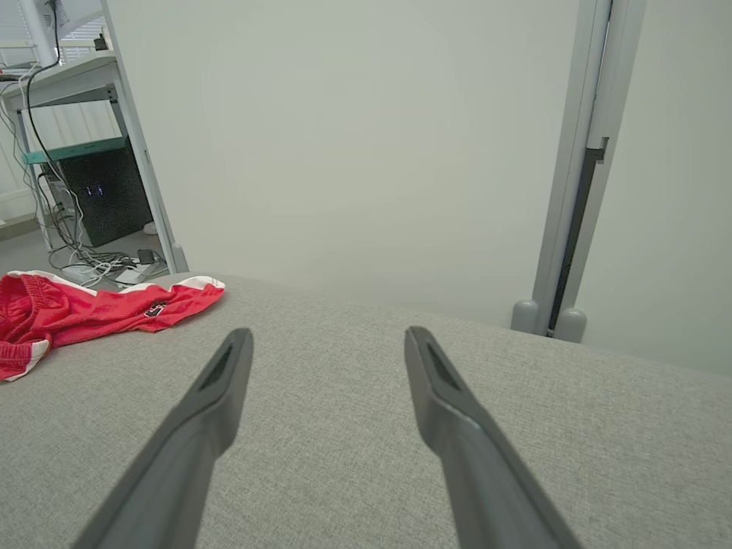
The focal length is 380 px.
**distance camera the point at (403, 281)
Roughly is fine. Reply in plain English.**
Close to 78 centimetres.

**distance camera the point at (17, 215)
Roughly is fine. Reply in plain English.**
Close to 211 centimetres.

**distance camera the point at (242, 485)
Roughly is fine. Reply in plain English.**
Close to 21 centimetres.

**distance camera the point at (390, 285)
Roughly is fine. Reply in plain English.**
Close to 79 centimetres.

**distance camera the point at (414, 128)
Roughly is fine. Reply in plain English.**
Close to 66 centimetres.

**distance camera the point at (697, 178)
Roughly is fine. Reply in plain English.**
Close to 52 centimetres.

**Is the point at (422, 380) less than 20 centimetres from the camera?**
yes

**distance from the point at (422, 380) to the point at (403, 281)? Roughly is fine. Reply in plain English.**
69 centimetres

